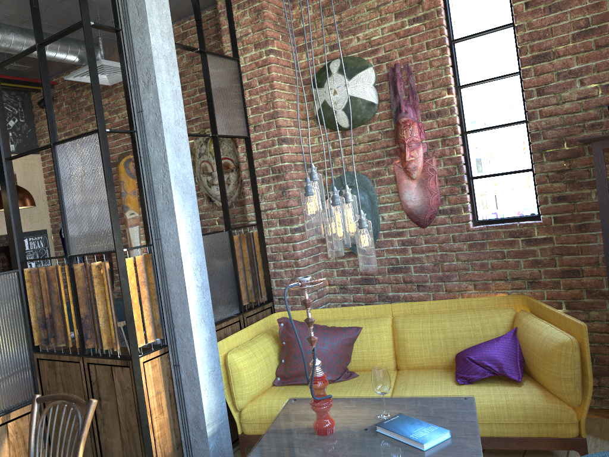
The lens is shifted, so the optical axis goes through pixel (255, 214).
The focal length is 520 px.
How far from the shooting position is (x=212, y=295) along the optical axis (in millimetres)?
3465

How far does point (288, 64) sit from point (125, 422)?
2.72 metres

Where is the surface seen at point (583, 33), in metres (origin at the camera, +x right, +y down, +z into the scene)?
(1.90, -1.05, 3.02)

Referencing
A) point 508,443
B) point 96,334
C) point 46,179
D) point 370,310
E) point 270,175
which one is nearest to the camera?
point 508,443

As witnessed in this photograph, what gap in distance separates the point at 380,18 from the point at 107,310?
2.68m

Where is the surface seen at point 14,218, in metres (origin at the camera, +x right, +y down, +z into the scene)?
(-1.55, 0.02, 3.38)

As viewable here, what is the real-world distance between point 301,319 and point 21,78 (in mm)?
3905

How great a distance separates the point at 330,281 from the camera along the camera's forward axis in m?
4.11

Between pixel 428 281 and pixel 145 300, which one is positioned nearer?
pixel 145 300

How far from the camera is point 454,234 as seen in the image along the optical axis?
3.54 m

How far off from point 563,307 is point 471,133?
4.07 ft

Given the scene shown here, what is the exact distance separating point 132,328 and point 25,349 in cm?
61

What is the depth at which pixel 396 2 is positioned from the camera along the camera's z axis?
3.63 meters

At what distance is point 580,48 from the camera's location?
3.04 m

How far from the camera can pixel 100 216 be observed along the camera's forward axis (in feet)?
9.55

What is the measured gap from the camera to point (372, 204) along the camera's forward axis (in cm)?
379

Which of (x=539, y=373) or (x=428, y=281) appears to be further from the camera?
(x=428, y=281)

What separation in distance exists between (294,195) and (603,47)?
2067 mm

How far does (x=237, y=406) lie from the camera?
318 centimetres

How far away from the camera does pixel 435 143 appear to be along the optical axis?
3556mm

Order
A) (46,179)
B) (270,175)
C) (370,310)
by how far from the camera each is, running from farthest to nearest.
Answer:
1. (46,179)
2. (270,175)
3. (370,310)

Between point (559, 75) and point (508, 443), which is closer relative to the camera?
point (508, 443)

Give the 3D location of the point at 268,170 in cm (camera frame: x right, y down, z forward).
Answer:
(10, -33, 391)
